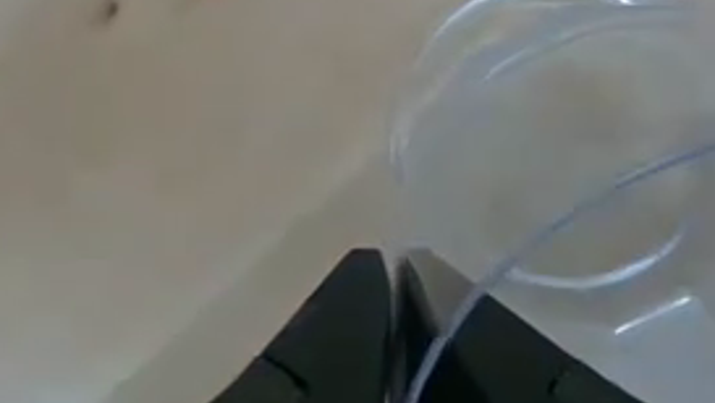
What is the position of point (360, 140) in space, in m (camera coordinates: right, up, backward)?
(0.000, 0.012, -0.161)

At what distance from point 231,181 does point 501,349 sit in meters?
0.092

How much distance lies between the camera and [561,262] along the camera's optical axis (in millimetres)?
167

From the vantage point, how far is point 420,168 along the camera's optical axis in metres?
0.163

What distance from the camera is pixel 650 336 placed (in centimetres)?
17.2

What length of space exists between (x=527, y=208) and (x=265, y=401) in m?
0.107

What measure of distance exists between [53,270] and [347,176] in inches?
2.31

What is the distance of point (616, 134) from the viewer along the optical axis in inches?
6.44

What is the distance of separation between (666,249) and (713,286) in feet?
0.042

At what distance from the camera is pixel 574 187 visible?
0.542ft

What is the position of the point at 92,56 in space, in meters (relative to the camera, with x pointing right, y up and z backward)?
(-0.049, 0.027, -0.153)

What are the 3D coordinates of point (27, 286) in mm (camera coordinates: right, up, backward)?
(-63, -16, -161)

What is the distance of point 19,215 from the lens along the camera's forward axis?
15.8 centimetres

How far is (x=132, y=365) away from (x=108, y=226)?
0.028 metres

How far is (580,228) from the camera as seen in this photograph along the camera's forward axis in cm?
16.6

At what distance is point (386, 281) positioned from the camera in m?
0.095

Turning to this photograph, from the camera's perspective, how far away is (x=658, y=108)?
16.3 cm
